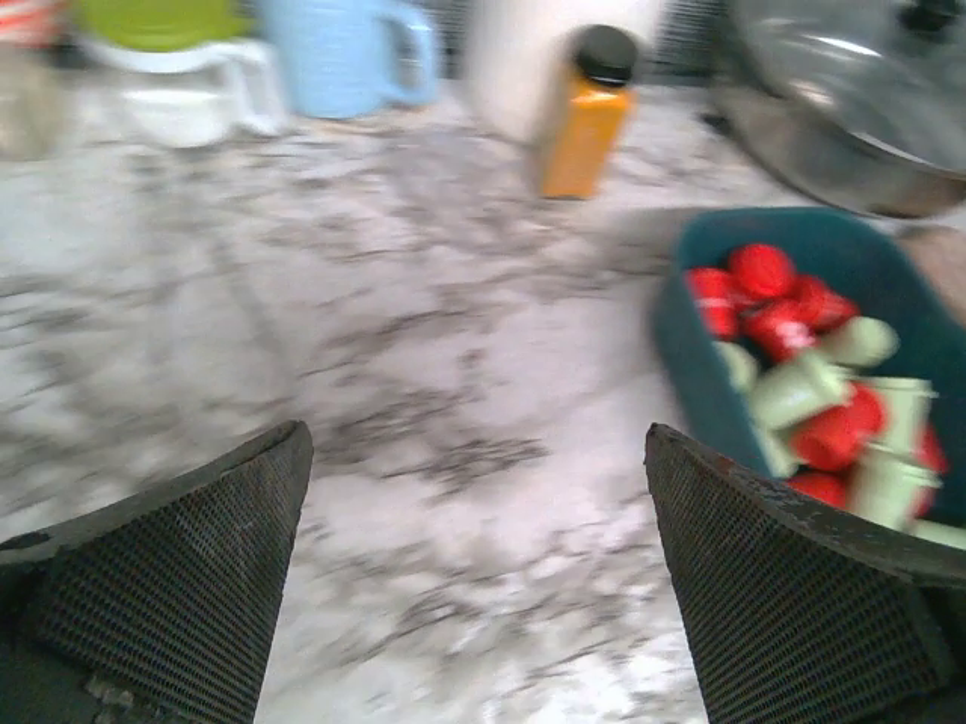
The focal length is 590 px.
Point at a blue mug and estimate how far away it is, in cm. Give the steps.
Location: (334, 44)
Edges: (279, 59), (438, 59)
Apparent size = 438 - 279 = 159 px
Actual size ≈ 10.0 cm
Distance = focal length * actual size / apparent size = 590 * 10.0 / 159 = 37.1 cm
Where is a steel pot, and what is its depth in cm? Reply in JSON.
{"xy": [833, 89], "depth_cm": 51.3}
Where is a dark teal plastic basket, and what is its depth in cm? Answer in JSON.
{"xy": [830, 245], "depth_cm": 38.2}
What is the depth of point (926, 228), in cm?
45.5
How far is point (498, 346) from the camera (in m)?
0.352
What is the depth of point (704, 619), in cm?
10.9
